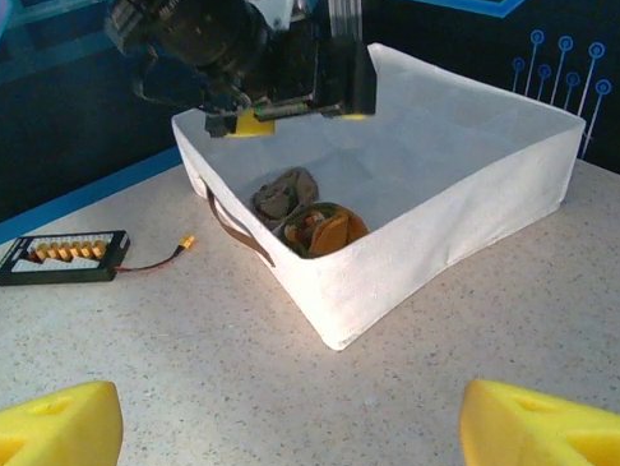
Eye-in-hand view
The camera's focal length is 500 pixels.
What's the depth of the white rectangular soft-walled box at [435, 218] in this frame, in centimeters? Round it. 43 centimeters.
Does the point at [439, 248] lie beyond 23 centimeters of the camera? Yes.
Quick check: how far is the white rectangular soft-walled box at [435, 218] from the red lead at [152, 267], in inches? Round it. 12 inches.
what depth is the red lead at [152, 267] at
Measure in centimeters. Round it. 55 centimeters.
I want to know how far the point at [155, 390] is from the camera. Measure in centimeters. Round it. 43 centimeters.
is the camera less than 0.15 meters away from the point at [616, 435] Yes.
